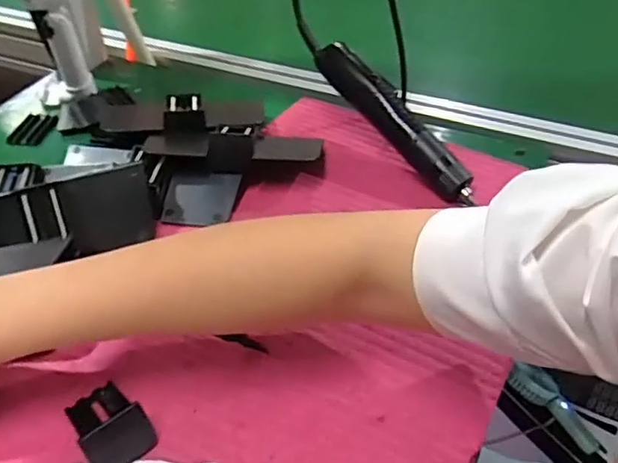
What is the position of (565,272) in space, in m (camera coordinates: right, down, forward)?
(0.118, 0.019, 0.262)

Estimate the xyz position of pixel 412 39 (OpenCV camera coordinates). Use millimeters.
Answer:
(251, -468, 1396)

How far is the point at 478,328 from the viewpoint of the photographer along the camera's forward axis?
0.977 ft

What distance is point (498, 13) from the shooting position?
1.289 meters

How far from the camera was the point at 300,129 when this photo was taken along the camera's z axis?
1.999 feet

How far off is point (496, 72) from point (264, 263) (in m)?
1.304

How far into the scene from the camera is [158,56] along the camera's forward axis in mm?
755

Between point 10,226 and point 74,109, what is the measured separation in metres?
0.228

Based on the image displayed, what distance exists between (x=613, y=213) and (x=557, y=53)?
1.330 m

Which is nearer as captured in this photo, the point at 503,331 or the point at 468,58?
the point at 503,331

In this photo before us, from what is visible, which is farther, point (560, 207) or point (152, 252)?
point (152, 252)

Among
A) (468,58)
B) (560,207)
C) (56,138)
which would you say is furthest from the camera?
(468,58)

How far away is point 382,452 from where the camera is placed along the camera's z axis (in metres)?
0.354

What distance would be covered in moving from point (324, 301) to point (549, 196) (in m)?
0.141

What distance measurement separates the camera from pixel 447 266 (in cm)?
29.5

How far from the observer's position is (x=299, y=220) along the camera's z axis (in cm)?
36.6

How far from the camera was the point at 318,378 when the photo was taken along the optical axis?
1.291ft

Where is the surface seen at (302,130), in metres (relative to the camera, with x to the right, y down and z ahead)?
(-0.007, -0.107, 0.609)

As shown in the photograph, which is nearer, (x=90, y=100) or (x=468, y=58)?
(x=90, y=100)

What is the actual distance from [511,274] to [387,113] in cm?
29.4

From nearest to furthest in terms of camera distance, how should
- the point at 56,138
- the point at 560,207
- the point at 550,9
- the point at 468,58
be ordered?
the point at 560,207 → the point at 56,138 → the point at 550,9 → the point at 468,58

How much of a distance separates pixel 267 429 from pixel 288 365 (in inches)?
1.88

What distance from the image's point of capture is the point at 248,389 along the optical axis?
0.388 meters
